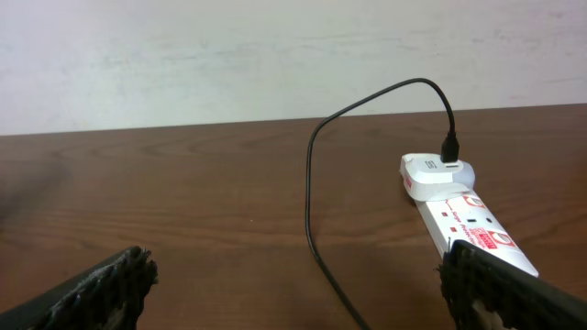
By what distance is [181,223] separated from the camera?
0.37 m

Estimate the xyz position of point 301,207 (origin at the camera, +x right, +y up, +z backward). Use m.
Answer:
(0.013, -0.055, -0.370)

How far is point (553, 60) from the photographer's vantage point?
0.54 m

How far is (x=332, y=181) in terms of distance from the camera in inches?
16.07

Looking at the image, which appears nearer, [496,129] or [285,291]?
[285,291]

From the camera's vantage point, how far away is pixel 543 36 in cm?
51.7

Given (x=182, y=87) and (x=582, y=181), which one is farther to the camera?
(x=182, y=87)

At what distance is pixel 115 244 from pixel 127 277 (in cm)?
32.2

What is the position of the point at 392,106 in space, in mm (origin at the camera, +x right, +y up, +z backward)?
(204, 114, -598)

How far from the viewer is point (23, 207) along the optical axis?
436mm

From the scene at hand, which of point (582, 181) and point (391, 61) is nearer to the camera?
point (582, 181)

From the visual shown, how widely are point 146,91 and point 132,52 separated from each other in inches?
2.98

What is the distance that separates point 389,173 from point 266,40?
32.9 cm

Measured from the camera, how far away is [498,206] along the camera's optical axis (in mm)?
350

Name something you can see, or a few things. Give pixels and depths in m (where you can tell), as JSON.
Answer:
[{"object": "cable", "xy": [308, 183]}, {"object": "white adapter", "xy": [436, 172], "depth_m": 0.322}]

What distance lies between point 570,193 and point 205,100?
1.958ft

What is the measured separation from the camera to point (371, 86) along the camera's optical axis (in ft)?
1.90

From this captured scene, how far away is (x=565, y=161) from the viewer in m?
0.42
